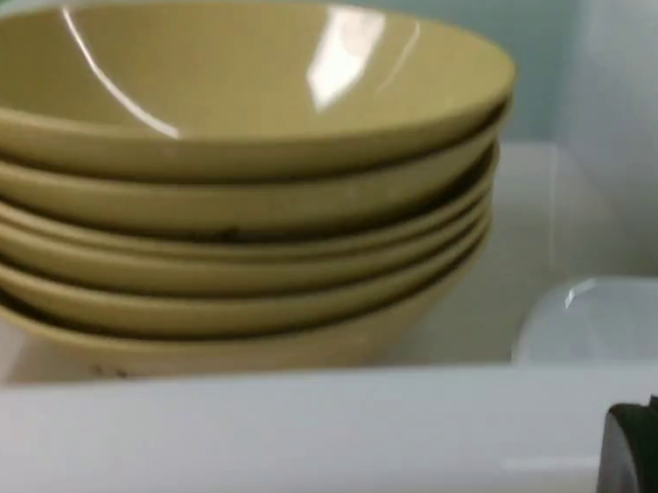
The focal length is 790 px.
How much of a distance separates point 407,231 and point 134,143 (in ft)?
0.282

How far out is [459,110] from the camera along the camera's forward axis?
0.235 meters

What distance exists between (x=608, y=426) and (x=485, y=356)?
0.852 feet

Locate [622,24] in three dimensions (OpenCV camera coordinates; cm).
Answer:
(18.8, -14.3, 50.0)

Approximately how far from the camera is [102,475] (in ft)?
0.401

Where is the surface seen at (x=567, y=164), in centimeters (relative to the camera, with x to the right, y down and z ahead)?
(17.2, -5.9, 56.2)

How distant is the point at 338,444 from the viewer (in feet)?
0.405

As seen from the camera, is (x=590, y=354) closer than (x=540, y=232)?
Yes

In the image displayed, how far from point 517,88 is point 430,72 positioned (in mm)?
260

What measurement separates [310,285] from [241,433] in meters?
0.119

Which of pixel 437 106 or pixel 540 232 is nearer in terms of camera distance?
pixel 437 106

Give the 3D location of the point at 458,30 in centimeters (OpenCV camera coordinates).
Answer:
(5.8, -9.6, 34.9)

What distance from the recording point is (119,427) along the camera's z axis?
12.9cm

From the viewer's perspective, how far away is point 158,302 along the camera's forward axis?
23.8 cm

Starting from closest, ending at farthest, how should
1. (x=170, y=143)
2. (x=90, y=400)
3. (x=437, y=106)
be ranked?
1. (x=90, y=400)
2. (x=170, y=143)
3. (x=437, y=106)

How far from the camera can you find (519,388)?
132 millimetres

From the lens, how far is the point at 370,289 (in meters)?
0.247

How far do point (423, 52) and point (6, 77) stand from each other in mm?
175

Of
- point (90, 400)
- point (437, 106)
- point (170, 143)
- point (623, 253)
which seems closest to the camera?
point (90, 400)

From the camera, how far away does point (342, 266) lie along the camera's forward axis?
0.787 feet

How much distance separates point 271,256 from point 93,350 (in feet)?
0.218

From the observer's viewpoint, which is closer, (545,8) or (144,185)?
(144,185)

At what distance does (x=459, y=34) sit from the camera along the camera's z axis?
13.63 inches
